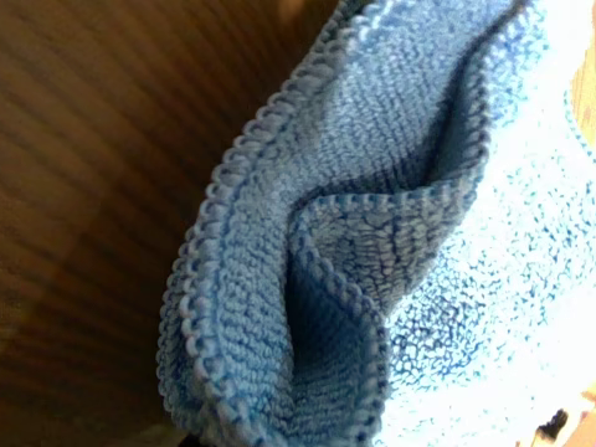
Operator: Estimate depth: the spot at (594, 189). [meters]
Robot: About 0.126 m
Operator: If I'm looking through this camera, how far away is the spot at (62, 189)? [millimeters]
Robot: About 57 mm
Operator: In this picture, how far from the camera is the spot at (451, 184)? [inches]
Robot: About 3.9 in
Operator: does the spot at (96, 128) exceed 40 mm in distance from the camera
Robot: Yes
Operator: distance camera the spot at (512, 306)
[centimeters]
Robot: About 12.4 cm
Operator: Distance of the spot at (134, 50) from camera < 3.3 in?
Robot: Yes
